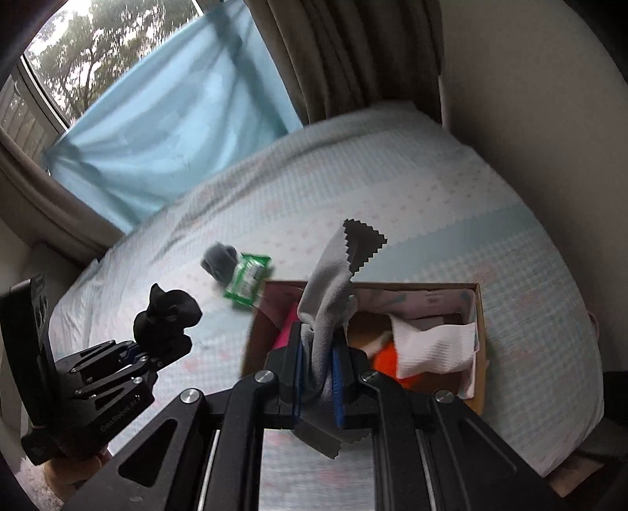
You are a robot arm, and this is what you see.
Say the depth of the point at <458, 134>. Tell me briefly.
Looks like 65.1 cm.
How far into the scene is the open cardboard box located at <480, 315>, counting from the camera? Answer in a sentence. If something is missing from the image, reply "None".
It's roughly 22.8 cm from the lens.
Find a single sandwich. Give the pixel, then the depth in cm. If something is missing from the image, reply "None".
None
